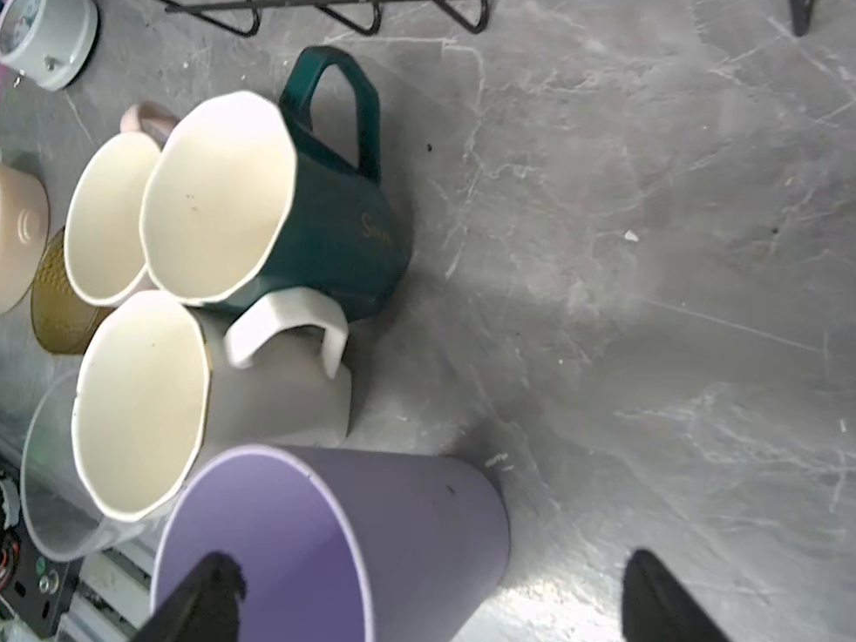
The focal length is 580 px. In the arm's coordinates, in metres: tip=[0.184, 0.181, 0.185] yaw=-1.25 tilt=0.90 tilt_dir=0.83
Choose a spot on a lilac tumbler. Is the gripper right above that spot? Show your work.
Lilac tumbler: at (368, 540)
Going straight down, the gripper lands at: (645, 485)
Offset right in the image: about -0.048 m
Offset up in the image: about -0.006 m
Image right, in the arm's axes = (cos(yaw), sin(yaw)) = (cos(-1.25), sin(-1.25)) = (0.315, -0.949)
Image up, in the arm's axes = (-sin(yaw), cos(yaw)) = (0.949, 0.315)
Move = offset right * image right + offset up * image up = -0.048 * (0.315, -0.949) + (-0.006) * (0.949, 0.315) = (-0.021, 0.044) m
New position = tip + move = (0.184, 0.181) + (-0.021, 0.044) = (0.163, 0.225) m
Distance to move = sqrt((-0.021)^2 + 0.044^2) = 0.049 m
Lined up (within 0.02 m)? 0.049 >= 0.02, so no
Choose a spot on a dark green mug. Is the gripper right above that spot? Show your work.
Dark green mug: at (234, 159)
Going straight down, the gripper lands at: (645, 485)
Offset right in the image: about -0.146 m
Offset up in the image: about 0.134 m
Image right, in the arm's axes = (cos(yaw), sin(yaw)) = (cos(-1.25), sin(-1.25)) = (0.315, -0.949)
Image up, in the arm's axes = (-sin(yaw), cos(yaw)) = (0.949, 0.315)
Move = offset right * image right + offset up * image up = -0.146 * (0.315, -0.949) + 0.134 * (0.949, 0.315) = (0.081, 0.181) m
New position = tip + move = (0.184, 0.181) + (0.081, 0.181) = (0.265, 0.362) m
Distance to move = sqrt(0.081^2 + 0.181^2) = 0.198 m
Lined up (within 0.02 m)? 0.198 >= 0.02, so no
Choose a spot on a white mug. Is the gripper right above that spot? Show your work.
White mug: at (152, 395)
Going straight down, the gripper lands at: (645, 485)
Offset right in the image: about -0.194 m
Offset up in the image: about 0.036 m
Image right, in the arm's axes = (cos(yaw), sin(yaw)) = (cos(-1.25), sin(-1.25)) = (0.315, -0.949)
Image up, in the arm's axes = (-sin(yaw), cos(yaw)) = (0.949, 0.315)
Move = offset right * image right + offset up * image up = -0.194 * (0.315, -0.949) + 0.036 * (0.949, 0.315) = (-0.027, 0.195) m
New position = tip + move = (0.184, 0.181) + (-0.027, 0.195) = (0.157, 0.376) m
Distance to move = sqrt((-0.027)^2 + 0.195^2) = 0.197 m
Lined up (within 0.02 m)? 0.197 >= 0.02, so no
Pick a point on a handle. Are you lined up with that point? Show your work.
Handle: at (315, 57)
Going straight down, the gripper lands at: (645, 485)
Offset right in the image: about -0.093 m
Offset up in the image: about 0.162 m
Image right, in the arm's axes = (cos(yaw), sin(yaw)) = (cos(-1.25), sin(-1.25)) = (0.315, -0.949)
Image up, in the arm's axes = (-sin(yaw), cos(yaw)) = (0.949, 0.315)
Move = offset right * image right + offset up * image up = -0.093 * (0.315, -0.949) + 0.162 * (0.949, 0.315) = (0.124, 0.139) m
New position = tip + move = (0.184, 0.181) + (0.124, 0.139) = (0.308, 0.320) m
Distance to move = sqrt(0.124^2 + 0.139^2) = 0.186 m
Lined up (within 0.02 m)? 0.186 >= 0.02, so no
